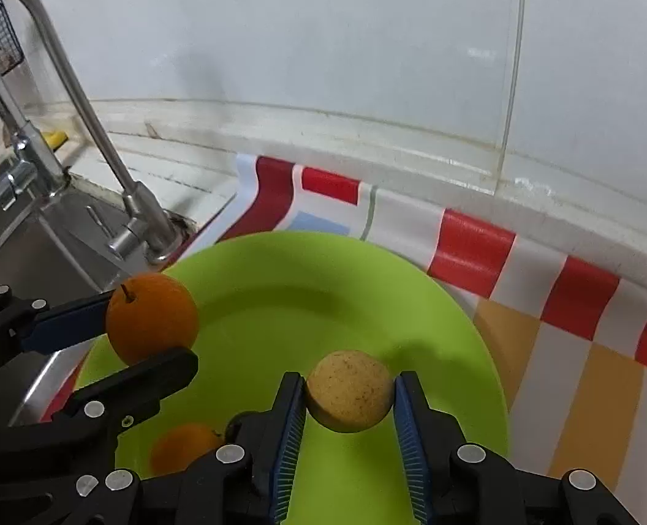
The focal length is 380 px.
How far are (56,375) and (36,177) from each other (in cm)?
28.8

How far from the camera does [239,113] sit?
26.3cm

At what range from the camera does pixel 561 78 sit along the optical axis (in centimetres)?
12.8

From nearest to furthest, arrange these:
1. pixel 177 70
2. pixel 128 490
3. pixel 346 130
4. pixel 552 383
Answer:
pixel 128 490 < pixel 552 383 < pixel 346 130 < pixel 177 70

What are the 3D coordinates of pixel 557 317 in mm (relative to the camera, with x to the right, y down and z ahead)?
(126, 28, 174)

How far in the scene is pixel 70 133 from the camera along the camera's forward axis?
0.452 meters

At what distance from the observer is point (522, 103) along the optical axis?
149 millimetres

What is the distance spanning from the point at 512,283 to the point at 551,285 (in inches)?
0.88

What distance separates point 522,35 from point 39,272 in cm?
43.6

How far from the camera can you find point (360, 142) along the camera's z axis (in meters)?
0.220

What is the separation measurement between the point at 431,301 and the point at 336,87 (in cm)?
13.3

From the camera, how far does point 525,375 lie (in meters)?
0.159

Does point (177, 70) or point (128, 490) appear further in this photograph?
point (177, 70)

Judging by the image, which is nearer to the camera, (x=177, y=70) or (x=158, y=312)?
(x=158, y=312)

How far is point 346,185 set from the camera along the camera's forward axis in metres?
0.230

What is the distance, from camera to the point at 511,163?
177mm

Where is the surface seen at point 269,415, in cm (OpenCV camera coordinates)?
(-1.5, 4.1, 9.5)

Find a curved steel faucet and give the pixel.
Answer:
[56, 63]
